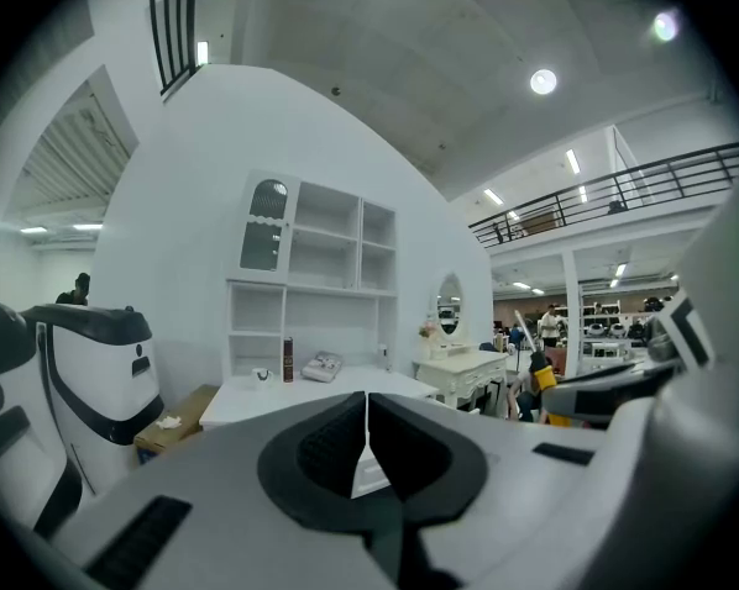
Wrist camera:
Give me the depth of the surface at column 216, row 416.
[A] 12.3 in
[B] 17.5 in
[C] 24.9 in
[B]

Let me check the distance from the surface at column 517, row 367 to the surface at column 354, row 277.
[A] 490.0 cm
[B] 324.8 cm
[A]

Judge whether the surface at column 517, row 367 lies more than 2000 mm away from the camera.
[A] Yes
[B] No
[A]

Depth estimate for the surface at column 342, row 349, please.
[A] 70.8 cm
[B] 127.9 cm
[B]

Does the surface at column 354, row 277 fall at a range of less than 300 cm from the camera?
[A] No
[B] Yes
[B]

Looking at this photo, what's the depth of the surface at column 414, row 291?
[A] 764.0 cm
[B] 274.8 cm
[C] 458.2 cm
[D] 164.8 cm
[D]

